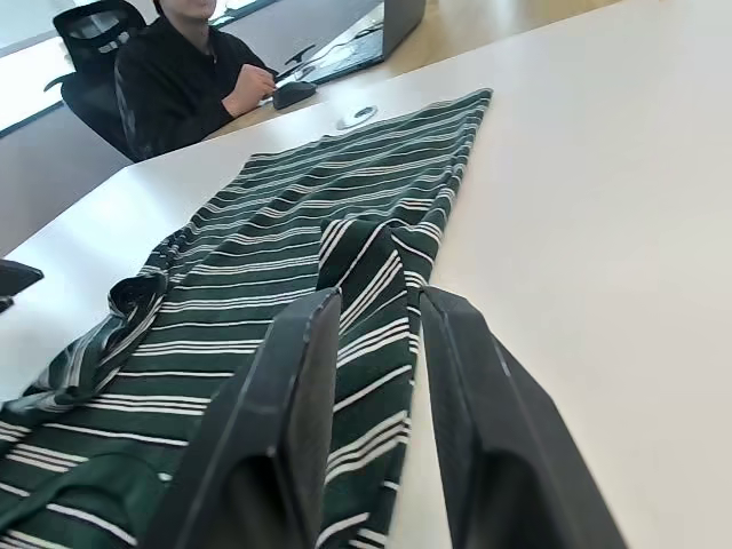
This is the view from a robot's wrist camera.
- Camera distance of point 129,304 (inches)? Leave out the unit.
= 11.1
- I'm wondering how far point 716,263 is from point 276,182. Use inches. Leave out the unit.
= 15.0
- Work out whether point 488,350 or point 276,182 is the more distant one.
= point 276,182
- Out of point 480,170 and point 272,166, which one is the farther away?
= point 272,166
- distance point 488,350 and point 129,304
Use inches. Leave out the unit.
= 12.1
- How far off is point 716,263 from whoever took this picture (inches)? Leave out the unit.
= 5.6
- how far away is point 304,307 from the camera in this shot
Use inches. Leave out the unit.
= 3.2
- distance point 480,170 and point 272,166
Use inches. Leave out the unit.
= 11.5
